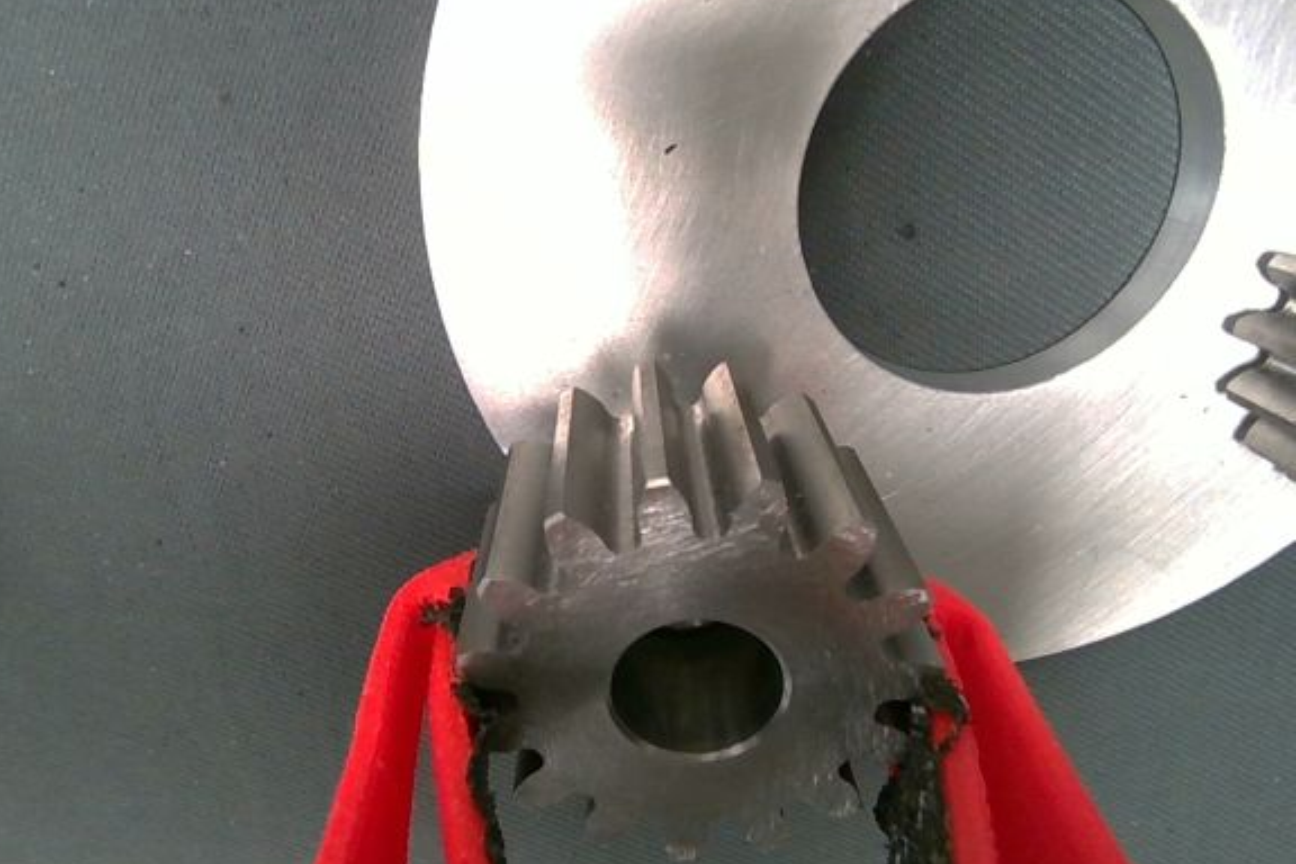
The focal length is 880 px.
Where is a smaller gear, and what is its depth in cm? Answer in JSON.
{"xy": [678, 685], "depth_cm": 8.2}
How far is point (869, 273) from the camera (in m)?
0.113
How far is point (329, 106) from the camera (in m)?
0.103
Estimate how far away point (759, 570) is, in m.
0.072
